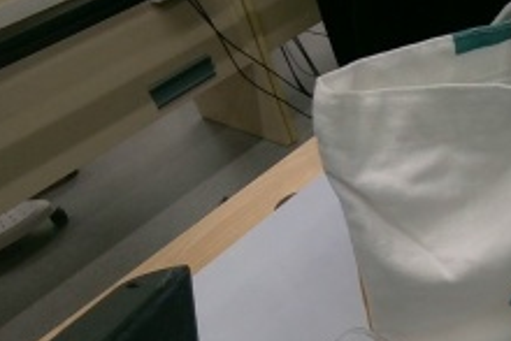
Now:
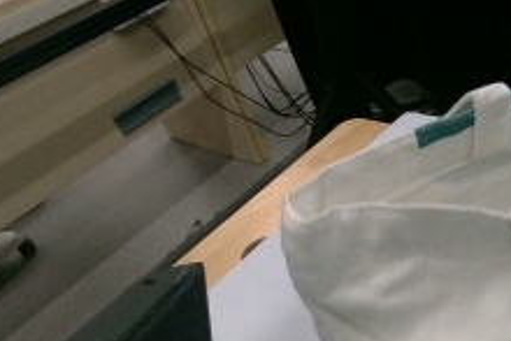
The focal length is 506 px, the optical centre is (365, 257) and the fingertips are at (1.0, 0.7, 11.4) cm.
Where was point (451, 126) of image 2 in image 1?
[490, 34]
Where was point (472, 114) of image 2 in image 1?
out of view
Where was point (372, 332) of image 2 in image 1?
[401, 225]
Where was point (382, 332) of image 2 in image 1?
[411, 226]
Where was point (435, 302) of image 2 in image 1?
[463, 200]
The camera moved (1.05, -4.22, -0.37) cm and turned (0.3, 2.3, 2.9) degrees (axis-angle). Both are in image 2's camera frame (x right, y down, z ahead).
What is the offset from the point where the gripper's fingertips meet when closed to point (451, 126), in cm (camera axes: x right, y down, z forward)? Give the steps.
Same point in image 1: (490, 34)
Lens distortion: small
With the camera's turn undone = (490, 34) rotated by (-0.3, -2.3, -2.9) degrees = (457, 34)
Disparity in y = 34 - 126 = -92 px
Pixels from centre = 34 - 257 = -223 px
Depth = (focal length · move down - pixels from centre · move ahead) / disparity = (506 · (-4.22) - (-223) · (-0.37)) / (-92) = (-2135.32 - 82.51) / (-92) = -2217.83 / (-92) = 24.1 cm
Right of the camera = (x - centre x) · depth / focal length = (451 - 365) · 24.1 / 506 = 4.1 cm
Down from the camera = (y - centre y) · depth / focal length = (126 - 257) · 24.1 / 506 = -6.2 cm
Offset = (right, down, depth) - fingertips = (4.1, -6.2, 24.1) - (1.0, 0.7, 11.4) = (3.1, -6.9, 12.7) cm
Is that point where the fingertips would close? no
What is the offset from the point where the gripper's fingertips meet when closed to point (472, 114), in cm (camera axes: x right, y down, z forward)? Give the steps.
Same point in image 1: out of view, so can't triangulate
Depth ≈ 23.9 cm
Right of the camera = (x - centre x) · depth / focal length = (472 - 365) · 23.9 / 506 = 5.1 cm
Down from the camera = (y - centre y) · depth / focal length = (114 - 257) · 23.9 / 506 = -6.8 cm
Offset = (right, down, depth) - fingertips = (5.1, -6.8, 23.9) - (1.0, 0.7, 11.4) = (4.1, -7.5, 12.5) cm
Is that point where the fingertips would close? no
